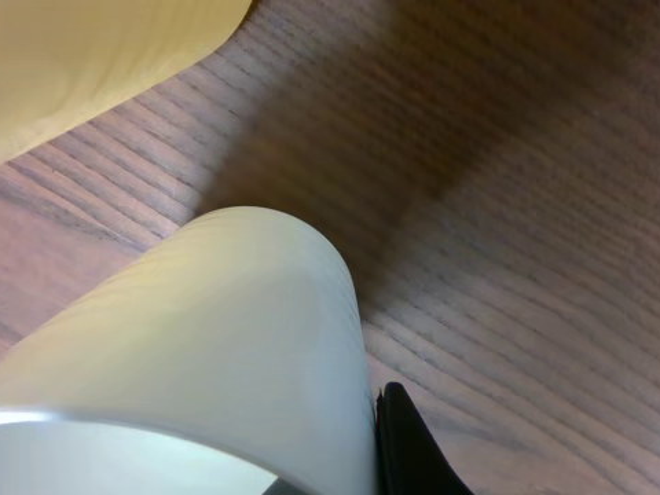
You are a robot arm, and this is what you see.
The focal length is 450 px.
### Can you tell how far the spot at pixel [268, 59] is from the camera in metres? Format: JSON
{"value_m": 0.109}

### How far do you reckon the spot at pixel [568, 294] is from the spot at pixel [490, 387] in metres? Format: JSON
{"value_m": 0.041}

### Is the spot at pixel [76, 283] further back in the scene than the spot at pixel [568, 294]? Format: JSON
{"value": true}

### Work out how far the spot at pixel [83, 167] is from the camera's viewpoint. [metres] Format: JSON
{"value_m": 0.132}

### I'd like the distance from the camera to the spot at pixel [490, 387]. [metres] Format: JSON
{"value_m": 0.143}

